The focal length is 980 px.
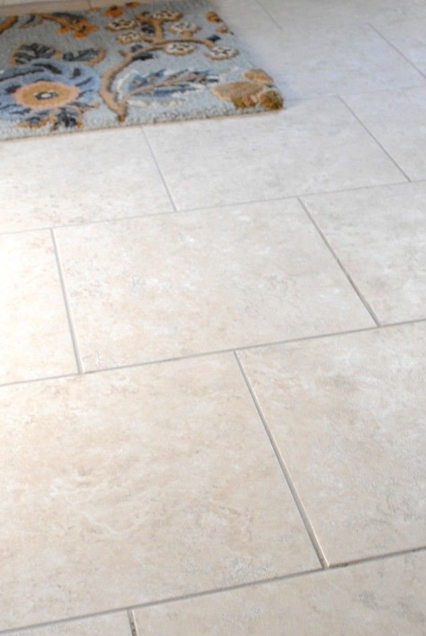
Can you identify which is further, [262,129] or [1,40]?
[1,40]

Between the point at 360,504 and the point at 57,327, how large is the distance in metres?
0.54

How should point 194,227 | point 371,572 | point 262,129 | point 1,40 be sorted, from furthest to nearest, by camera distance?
1. point 1,40
2. point 262,129
3. point 194,227
4. point 371,572

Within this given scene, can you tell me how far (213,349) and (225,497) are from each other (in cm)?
29

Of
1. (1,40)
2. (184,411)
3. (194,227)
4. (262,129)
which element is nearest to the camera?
(184,411)

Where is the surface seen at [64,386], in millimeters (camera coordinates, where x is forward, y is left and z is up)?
(1329, 199, -92)

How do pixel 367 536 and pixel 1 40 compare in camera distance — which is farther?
pixel 1 40

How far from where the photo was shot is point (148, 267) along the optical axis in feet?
5.15

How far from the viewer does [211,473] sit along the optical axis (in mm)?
1184

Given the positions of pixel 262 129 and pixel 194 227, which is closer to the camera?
pixel 194 227

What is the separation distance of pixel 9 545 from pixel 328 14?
6.19 ft

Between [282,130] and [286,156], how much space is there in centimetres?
12

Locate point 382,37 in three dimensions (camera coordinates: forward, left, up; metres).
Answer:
(2.43, -0.42, 0.70)

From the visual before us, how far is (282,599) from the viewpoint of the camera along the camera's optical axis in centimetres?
103

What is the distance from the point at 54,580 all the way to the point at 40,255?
0.69 meters

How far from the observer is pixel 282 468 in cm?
119

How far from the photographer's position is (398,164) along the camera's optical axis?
1870 mm

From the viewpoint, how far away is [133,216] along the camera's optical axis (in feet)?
5.62

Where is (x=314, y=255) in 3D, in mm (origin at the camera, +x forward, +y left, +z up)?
(1592, -165, 101)

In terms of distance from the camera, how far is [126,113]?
207 centimetres

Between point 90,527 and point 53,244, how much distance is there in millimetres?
649

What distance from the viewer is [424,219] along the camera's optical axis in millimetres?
1690

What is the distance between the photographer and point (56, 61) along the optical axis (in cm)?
232
